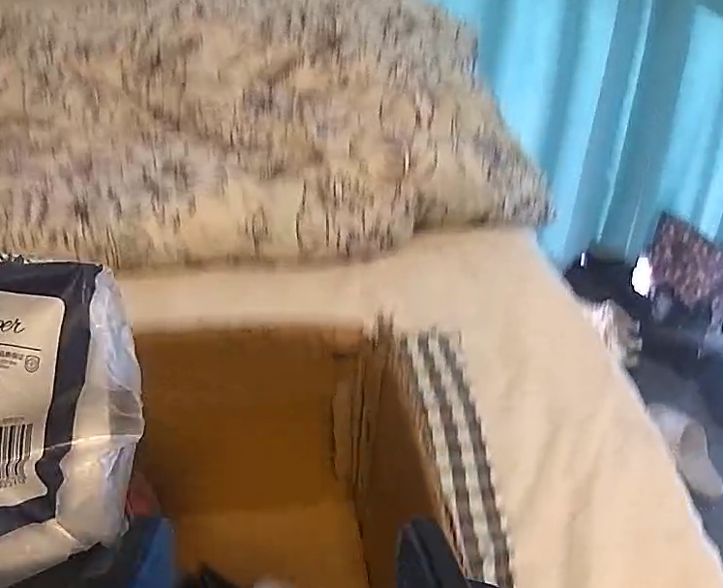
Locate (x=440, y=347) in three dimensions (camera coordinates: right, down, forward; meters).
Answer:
(0.070, 0.046, 0.523)

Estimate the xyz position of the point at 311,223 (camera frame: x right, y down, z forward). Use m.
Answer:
(-0.050, -0.072, 0.606)

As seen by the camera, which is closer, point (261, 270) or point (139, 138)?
point (261, 270)

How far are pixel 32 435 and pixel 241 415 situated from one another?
191 millimetres

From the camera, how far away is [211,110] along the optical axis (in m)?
0.714

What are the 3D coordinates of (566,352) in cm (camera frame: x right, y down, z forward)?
(19.5, 5.0, 54.3)

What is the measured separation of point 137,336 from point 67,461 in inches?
5.88

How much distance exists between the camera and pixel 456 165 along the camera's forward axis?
63.9 centimetres

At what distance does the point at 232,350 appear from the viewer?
0.981 feet

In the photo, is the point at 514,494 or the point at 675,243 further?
the point at 675,243

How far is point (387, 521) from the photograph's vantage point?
29.0cm

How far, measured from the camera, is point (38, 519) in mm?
133

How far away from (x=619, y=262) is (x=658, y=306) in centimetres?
25.6

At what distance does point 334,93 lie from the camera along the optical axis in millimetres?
733

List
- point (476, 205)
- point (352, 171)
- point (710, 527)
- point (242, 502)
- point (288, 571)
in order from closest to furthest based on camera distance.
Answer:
point (288, 571), point (242, 502), point (352, 171), point (476, 205), point (710, 527)

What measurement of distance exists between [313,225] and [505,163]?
257 mm

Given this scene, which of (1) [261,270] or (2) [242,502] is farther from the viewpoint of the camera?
(1) [261,270]

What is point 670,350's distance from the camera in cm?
157.1

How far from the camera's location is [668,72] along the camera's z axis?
1.473 meters

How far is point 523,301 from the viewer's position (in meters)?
0.607

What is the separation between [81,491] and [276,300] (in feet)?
1.444

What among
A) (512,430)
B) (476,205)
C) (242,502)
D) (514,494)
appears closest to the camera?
(242,502)

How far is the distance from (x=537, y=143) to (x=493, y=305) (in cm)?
109.5
